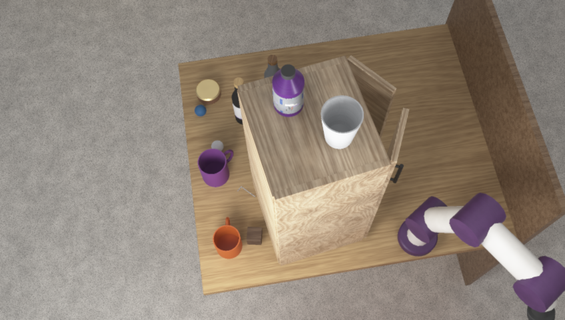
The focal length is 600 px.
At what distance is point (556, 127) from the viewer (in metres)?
2.681

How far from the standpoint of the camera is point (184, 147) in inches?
105.22

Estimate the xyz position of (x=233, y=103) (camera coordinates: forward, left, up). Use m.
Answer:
(1.902, 0.156, 0.179)

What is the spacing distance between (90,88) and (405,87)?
1521mm

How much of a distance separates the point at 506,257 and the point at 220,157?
0.913 m

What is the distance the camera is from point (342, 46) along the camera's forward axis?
2128mm

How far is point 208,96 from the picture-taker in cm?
201.6

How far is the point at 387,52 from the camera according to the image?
6.938 ft

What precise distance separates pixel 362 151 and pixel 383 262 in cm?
62.4

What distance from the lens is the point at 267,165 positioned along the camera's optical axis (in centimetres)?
129.7

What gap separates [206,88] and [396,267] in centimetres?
107.9

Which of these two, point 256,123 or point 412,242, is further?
point 412,242

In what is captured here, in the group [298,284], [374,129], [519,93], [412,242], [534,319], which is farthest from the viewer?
[298,284]

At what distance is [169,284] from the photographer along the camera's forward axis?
7.980 feet

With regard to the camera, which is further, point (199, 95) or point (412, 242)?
point (199, 95)

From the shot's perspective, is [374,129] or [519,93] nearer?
[374,129]

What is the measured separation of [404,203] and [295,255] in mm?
400

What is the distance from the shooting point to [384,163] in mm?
1293

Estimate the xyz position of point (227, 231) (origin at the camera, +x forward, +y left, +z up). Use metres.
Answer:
(1.835, 0.169, -0.220)

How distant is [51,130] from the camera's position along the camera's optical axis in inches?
107.00

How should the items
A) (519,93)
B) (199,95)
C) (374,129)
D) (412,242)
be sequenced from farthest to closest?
(199,95), (412,242), (519,93), (374,129)

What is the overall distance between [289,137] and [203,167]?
2.184ft

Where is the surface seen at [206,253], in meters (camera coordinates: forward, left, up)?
(1.839, 0.235, -0.286)
